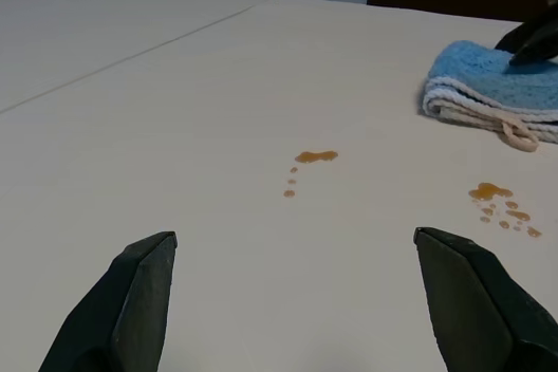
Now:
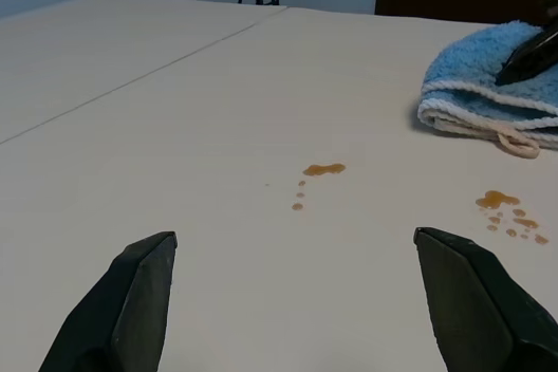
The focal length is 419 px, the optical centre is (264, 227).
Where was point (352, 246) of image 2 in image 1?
[346, 237]
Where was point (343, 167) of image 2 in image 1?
[336, 154]
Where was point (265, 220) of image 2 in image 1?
[258, 208]
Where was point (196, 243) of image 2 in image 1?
[186, 230]
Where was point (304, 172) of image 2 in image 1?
[296, 159]
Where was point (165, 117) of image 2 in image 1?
[155, 101]
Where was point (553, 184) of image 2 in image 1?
[545, 179]
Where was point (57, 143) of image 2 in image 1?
[42, 124]
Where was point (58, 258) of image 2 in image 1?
[43, 243]
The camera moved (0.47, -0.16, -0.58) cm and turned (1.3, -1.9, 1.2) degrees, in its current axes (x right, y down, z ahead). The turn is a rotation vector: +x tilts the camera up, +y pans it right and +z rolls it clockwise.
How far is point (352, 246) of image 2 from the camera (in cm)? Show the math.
Match in image 1: (346, 237)
Lens distortion: small
Without the rotation = (346, 237) rotated by (-1.3, 1.9, -1.2) degrees = (361, 245)
Shift in x = 361 - 352 = 9 px, too small to triangulate
Depth by eye ~ 27.5 cm
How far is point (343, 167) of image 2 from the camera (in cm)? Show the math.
Match in image 1: (336, 154)
Lens distortion: small
Without the rotation = (336, 154) rotated by (-1.3, 1.9, -1.2) degrees = (349, 162)
Shift in x = 349 - 343 = 6 px, too small to triangulate
Depth by eye ~ 35.4 cm
